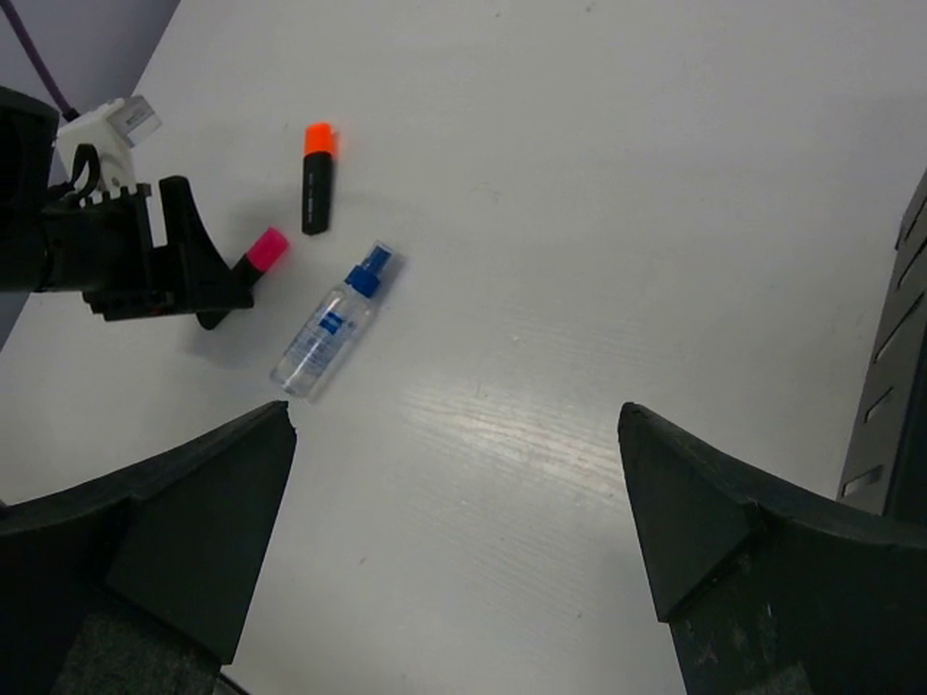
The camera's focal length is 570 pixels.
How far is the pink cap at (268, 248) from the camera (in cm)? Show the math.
Actual size ~ 3.7 cm
Edge pixels: (253, 266), (282, 233)
Apparent size = sqrt((282 - 253)**2 + (266 - 233)**2) = 44 px
Depth = focal length * actual size / apparent size = 570 * 3.7 / 44 = 47.9 cm
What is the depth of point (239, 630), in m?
0.12
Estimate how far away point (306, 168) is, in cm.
49.0
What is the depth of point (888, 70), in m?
0.33
